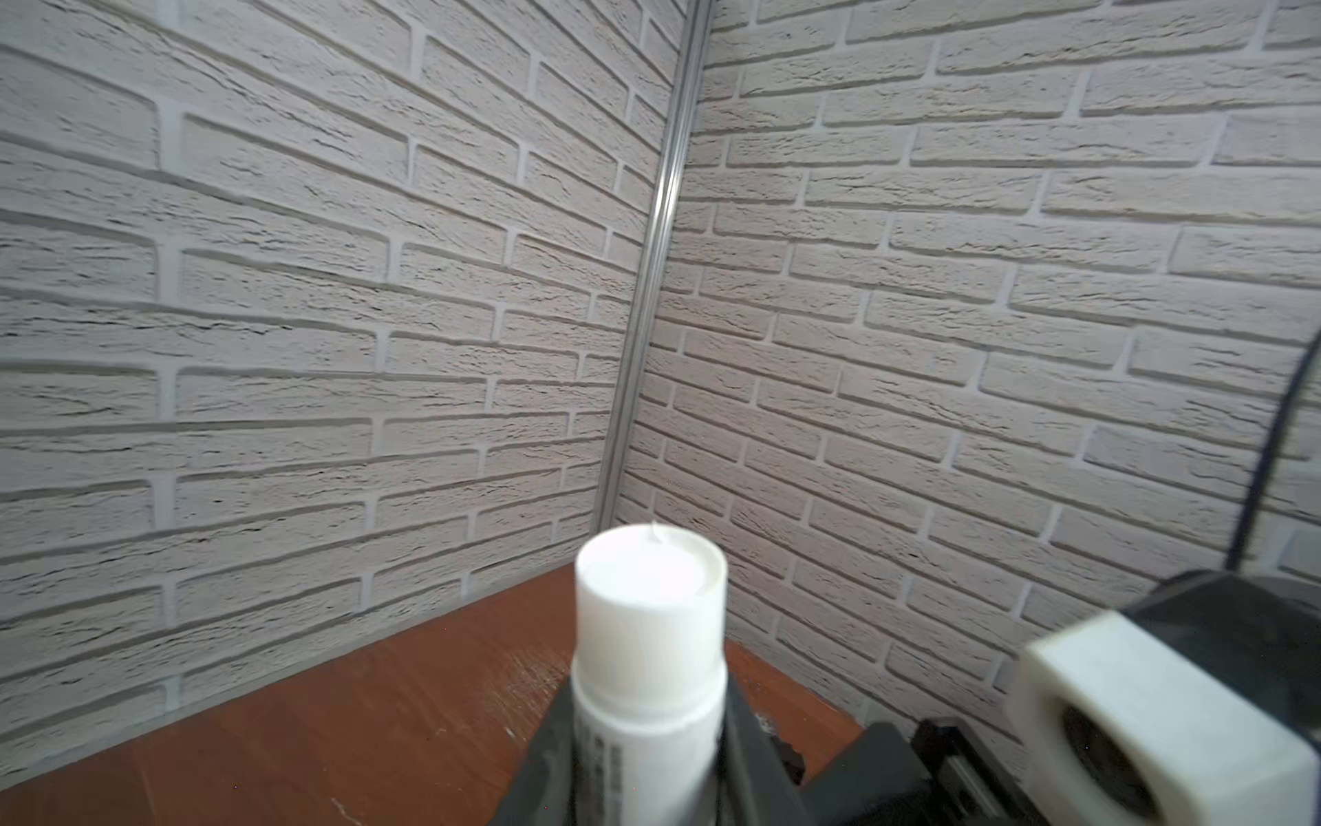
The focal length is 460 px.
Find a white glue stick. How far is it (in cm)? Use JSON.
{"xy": [649, 672], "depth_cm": 6.5}
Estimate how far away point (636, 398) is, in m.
0.853
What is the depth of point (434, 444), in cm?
60.1
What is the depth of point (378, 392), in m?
0.529
